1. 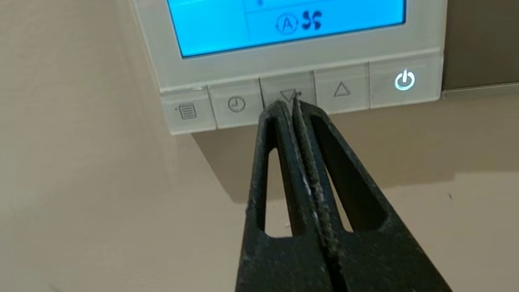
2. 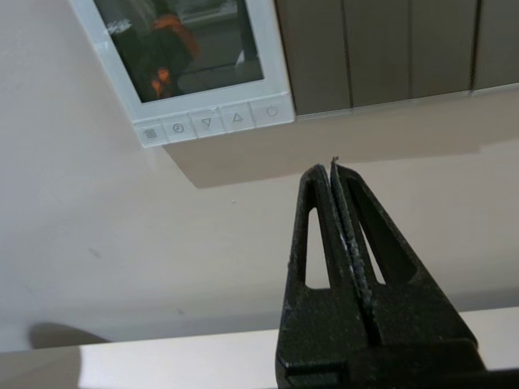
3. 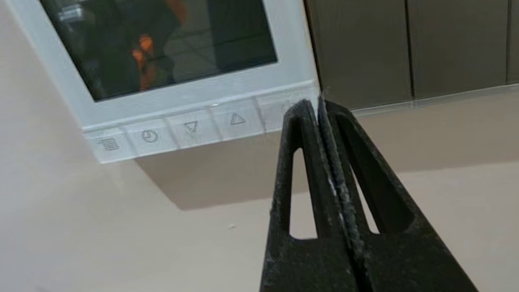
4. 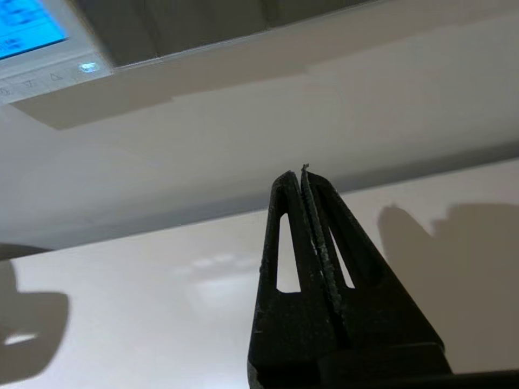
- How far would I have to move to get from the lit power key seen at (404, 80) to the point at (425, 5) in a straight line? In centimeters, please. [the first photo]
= 2.0
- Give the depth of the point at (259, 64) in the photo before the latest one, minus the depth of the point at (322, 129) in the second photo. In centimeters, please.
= -7.5
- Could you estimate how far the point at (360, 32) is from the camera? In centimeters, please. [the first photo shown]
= 10.8
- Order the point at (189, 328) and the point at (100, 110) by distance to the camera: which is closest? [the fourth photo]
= point at (100, 110)
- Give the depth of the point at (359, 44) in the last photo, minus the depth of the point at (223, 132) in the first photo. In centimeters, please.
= 6.8
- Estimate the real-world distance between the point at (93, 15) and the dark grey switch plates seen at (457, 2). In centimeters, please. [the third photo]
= 10.1
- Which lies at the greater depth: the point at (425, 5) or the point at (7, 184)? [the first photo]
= point at (7, 184)
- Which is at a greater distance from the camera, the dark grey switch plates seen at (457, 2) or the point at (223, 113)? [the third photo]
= point at (223, 113)
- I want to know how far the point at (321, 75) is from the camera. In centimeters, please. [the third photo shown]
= 12.3
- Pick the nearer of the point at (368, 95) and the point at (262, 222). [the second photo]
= point at (368, 95)
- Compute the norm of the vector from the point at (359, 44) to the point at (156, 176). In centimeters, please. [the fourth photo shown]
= 19.1
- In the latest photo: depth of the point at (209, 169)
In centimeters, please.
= 30.2
